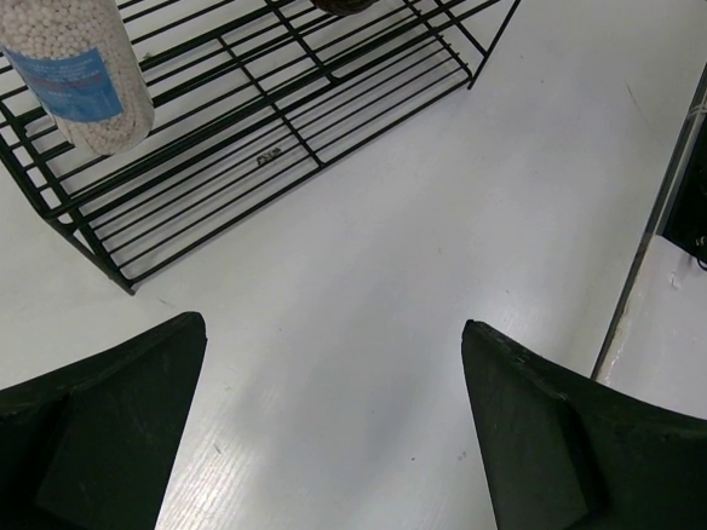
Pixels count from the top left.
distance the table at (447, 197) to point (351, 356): 19 cm
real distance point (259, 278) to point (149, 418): 33 cm
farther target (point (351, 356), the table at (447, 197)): The table at (447, 197)
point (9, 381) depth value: 38 cm
